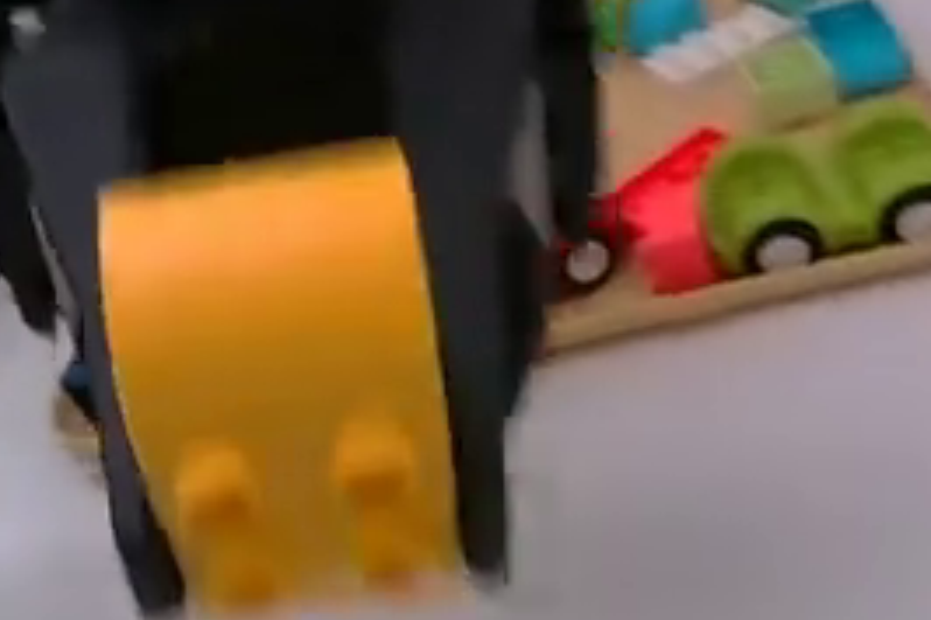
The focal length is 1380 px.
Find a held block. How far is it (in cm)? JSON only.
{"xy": [274, 380], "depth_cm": 13.7}
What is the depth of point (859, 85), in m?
0.570
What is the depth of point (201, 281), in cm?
13.8
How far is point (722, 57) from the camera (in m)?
0.628
